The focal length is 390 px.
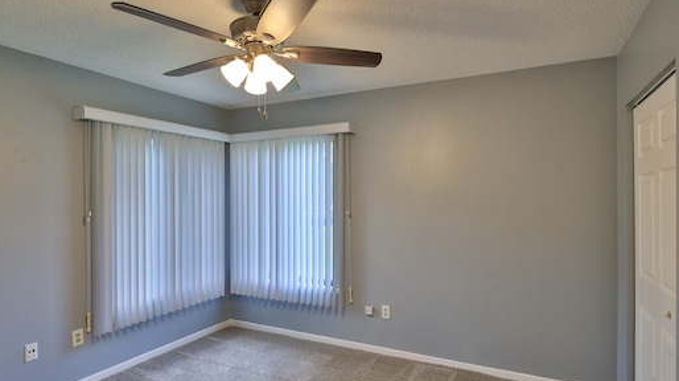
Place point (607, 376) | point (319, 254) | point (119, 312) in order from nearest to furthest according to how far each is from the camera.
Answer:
point (607, 376) → point (119, 312) → point (319, 254)

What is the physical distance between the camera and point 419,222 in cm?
331

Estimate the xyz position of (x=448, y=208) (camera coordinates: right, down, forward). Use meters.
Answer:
(0.92, 0.15, 3.20)

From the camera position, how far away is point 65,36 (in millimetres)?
2420

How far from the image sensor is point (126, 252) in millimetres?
3196

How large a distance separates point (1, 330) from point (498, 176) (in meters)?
3.61

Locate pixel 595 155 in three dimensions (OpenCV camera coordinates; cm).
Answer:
(182, -25, 269)

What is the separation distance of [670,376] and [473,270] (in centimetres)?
144

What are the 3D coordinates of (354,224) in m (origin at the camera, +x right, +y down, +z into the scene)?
(0.15, 0.32, 3.59)

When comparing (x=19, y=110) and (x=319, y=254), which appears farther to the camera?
(x=319, y=254)

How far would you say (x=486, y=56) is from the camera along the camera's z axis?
267 cm

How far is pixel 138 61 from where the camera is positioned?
2843 mm

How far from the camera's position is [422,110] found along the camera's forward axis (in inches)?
130

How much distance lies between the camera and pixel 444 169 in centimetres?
322

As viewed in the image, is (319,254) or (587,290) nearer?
(587,290)

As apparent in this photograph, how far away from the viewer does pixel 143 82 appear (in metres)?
3.36

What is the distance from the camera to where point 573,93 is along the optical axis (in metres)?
2.75

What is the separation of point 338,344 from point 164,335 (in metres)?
1.62

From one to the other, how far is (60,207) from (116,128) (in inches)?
28.3

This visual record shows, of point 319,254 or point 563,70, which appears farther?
point 319,254

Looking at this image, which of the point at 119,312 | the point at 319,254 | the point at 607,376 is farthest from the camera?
the point at 319,254

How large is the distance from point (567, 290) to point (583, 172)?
87 centimetres

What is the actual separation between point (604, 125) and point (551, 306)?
1.37m
